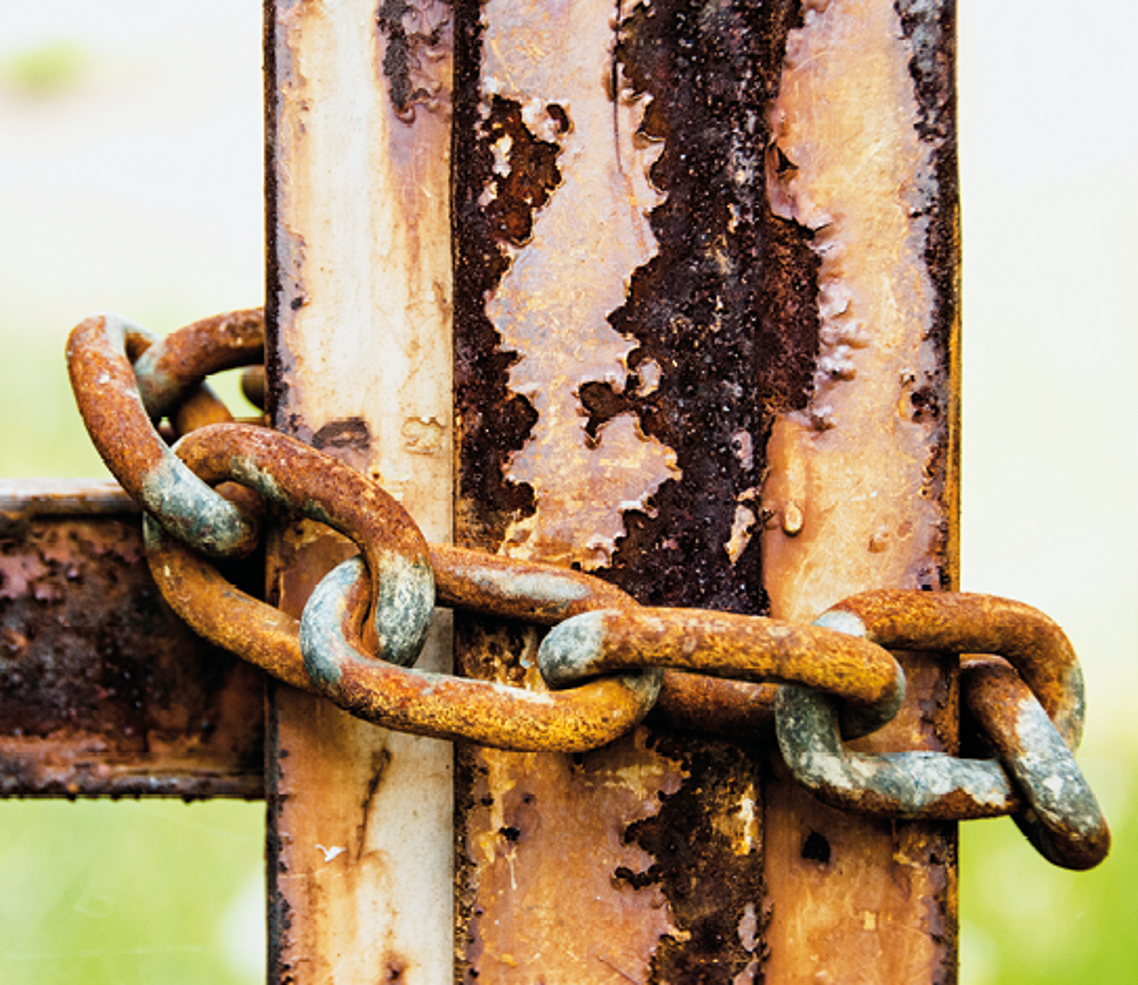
<question>What's the distance to the rusty chain from the camera position?</question>
<answer>16.4 cm.</answer>
